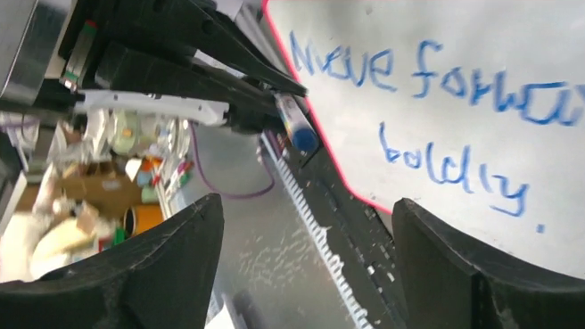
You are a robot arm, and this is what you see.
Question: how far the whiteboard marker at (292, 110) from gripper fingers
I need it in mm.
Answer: About 108 millimetres.

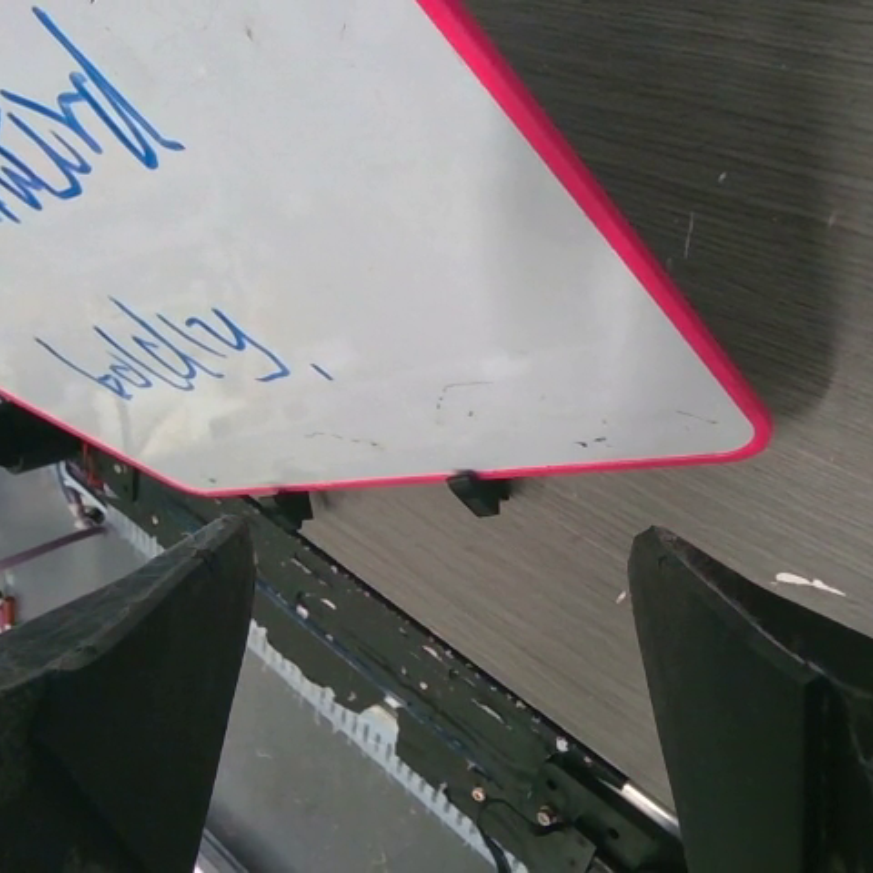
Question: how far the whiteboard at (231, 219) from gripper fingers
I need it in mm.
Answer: About 149 millimetres.

